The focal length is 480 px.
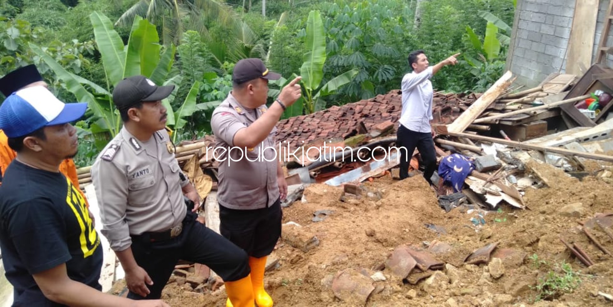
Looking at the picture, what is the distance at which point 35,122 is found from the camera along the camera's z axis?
210cm

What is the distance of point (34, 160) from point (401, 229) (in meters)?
3.81

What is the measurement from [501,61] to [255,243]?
11.8 meters

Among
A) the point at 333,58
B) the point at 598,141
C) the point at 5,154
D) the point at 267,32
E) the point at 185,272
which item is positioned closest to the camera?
the point at 5,154

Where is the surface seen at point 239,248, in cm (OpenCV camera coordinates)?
(-46, 65, 325)

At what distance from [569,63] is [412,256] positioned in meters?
7.75

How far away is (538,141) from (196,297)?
18.5 ft

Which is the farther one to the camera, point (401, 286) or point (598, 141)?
point (598, 141)

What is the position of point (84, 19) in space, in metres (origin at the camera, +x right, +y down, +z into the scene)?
(-9.48, -5.75, 20.41)

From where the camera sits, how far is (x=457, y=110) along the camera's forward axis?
8.62 meters

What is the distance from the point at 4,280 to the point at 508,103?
8.08 metres

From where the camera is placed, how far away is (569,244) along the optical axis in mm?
3805

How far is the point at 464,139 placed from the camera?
24.7ft

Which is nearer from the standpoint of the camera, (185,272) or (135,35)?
(185,272)

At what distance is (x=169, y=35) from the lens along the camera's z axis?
64.1ft

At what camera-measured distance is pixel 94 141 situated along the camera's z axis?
9.66m

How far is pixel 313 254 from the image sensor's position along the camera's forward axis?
4691mm

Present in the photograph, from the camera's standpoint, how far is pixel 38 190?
80.8 inches

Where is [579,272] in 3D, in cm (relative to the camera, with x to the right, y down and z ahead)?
(200, 87, 349)

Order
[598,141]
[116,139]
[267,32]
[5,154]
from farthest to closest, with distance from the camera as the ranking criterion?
1. [267,32]
2. [598,141]
3. [5,154]
4. [116,139]

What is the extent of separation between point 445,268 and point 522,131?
487cm

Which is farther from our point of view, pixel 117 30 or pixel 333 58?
pixel 117 30

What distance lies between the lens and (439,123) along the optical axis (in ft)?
26.9
